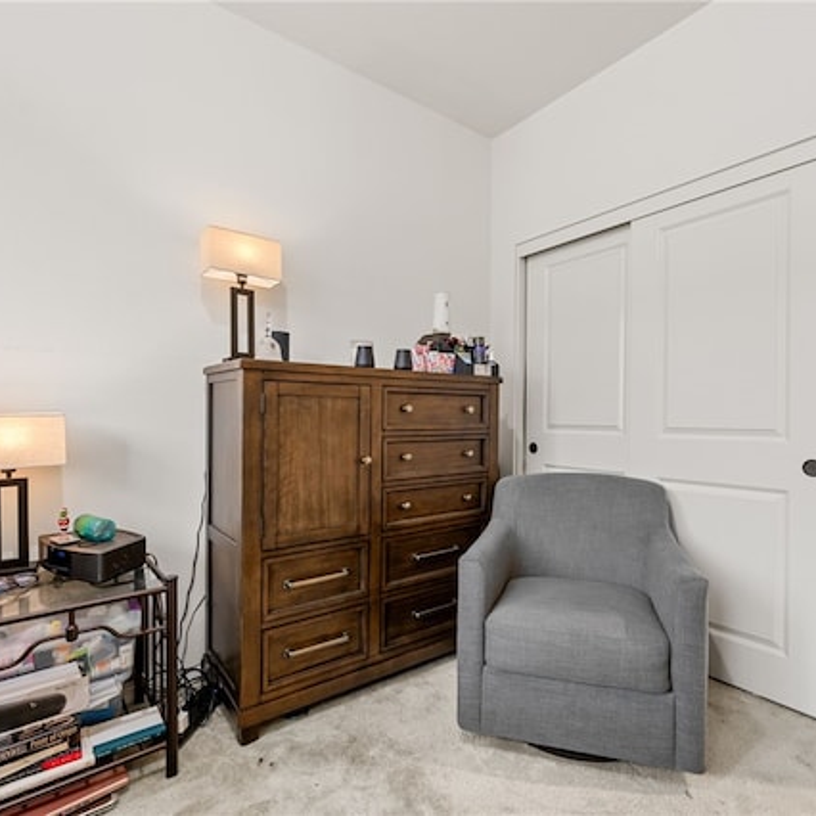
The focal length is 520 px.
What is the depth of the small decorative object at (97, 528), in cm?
161.0
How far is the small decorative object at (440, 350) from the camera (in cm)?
234.4
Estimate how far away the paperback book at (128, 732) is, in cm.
151.8
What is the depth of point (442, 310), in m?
2.475
